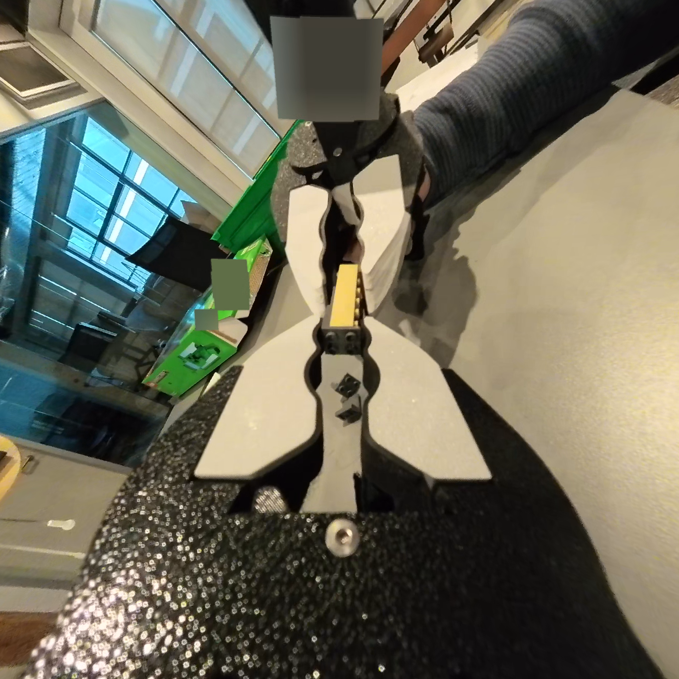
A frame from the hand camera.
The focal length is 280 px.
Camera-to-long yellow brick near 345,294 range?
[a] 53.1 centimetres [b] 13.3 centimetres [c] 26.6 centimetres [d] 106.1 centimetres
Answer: b
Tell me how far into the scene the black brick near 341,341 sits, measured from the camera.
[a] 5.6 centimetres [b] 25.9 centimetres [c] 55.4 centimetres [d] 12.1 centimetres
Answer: d
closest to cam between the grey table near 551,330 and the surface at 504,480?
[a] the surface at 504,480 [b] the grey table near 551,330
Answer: a
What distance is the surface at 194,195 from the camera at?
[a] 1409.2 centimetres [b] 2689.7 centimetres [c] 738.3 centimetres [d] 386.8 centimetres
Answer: d
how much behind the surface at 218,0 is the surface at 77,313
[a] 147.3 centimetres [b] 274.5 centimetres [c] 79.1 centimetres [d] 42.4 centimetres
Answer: a
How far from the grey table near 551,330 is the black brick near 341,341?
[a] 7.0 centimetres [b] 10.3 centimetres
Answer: b
